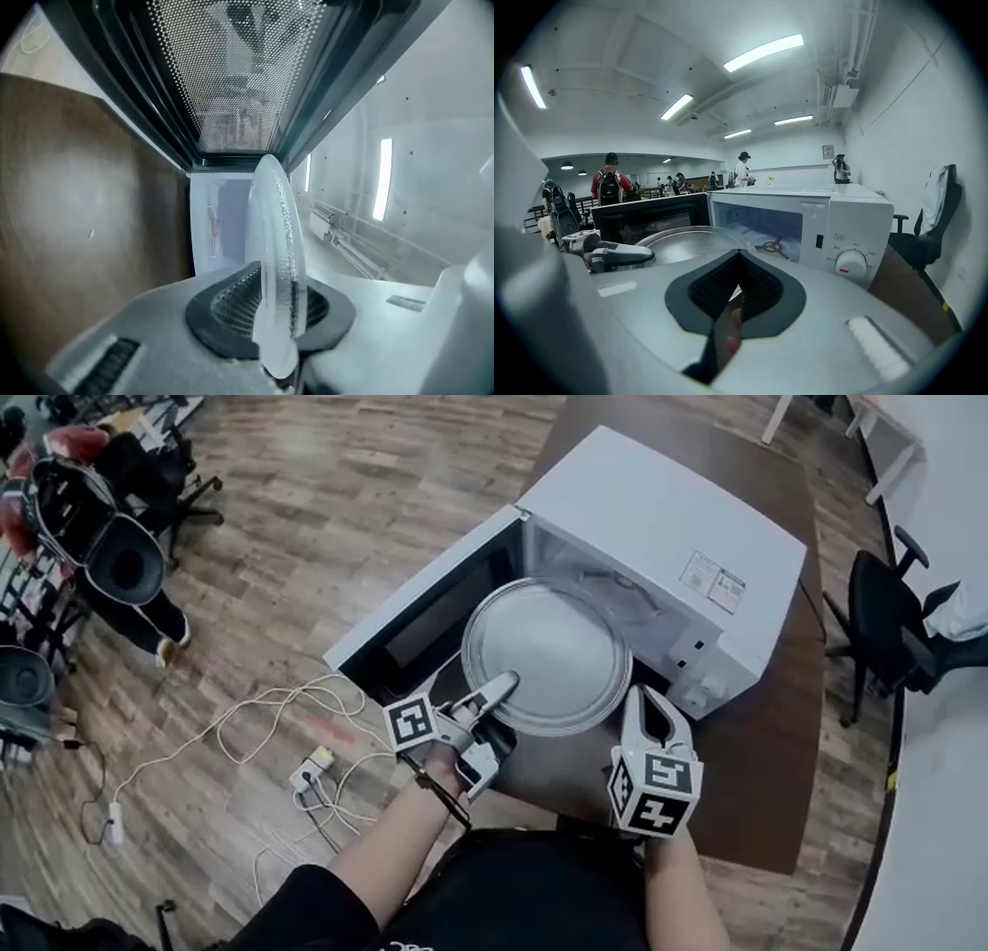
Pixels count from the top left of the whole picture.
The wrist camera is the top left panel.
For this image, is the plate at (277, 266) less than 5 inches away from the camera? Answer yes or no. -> yes
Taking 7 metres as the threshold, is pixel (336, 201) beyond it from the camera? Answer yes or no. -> no
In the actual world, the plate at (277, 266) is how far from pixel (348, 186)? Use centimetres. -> The direct distance between the plate at (277, 266) and pixel (348, 186) works out to 356.8 centimetres.
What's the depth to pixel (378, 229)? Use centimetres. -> The distance between the lens and pixel (378, 229) is 175.4 centimetres.
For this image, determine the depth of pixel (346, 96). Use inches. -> Pixel (346, 96) sits 3.0 inches from the camera.
